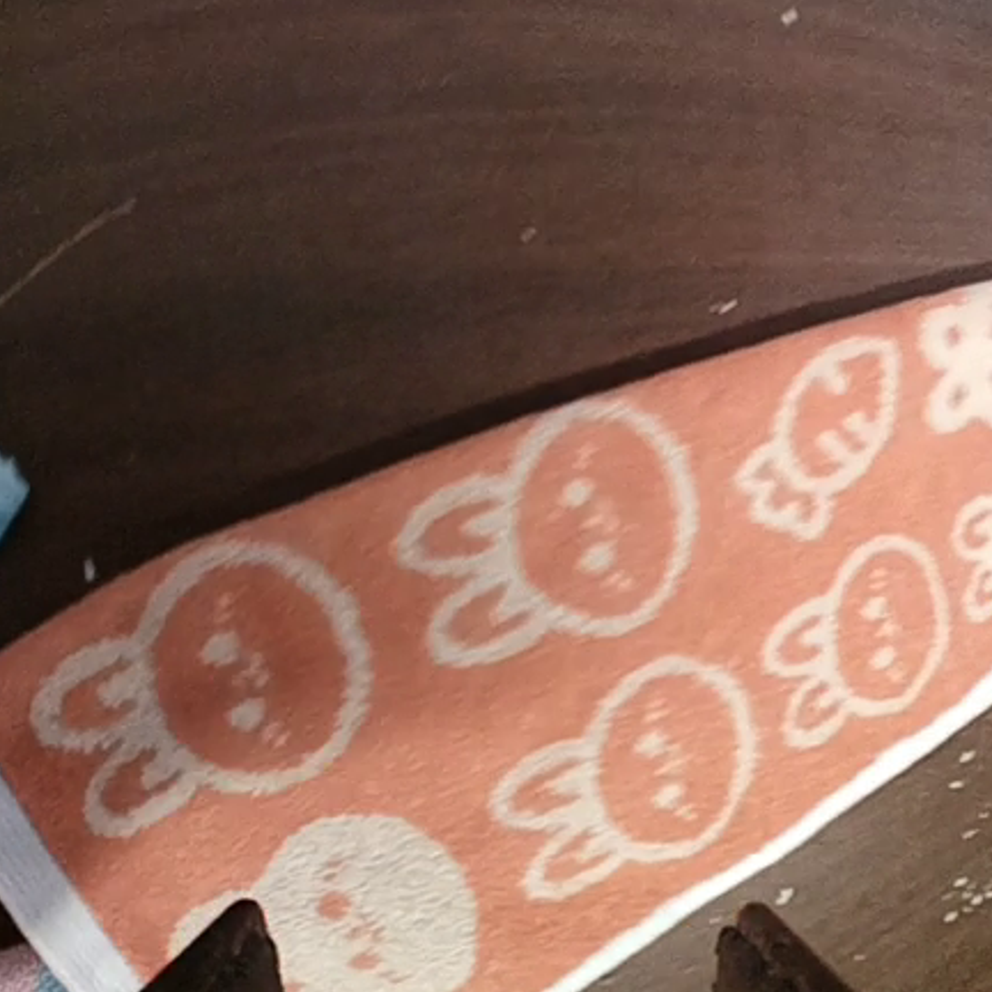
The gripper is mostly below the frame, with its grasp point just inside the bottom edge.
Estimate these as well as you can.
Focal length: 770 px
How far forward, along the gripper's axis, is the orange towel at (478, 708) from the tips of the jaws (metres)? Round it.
Close to 0.07 metres.

